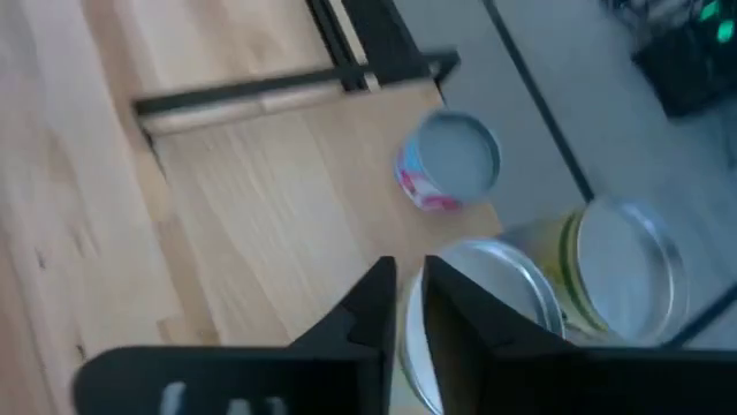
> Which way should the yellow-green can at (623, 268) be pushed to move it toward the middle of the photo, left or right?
left
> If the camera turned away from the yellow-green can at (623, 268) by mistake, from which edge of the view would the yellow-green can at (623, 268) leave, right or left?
right
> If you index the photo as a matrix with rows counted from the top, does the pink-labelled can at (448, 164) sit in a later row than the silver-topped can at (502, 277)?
no
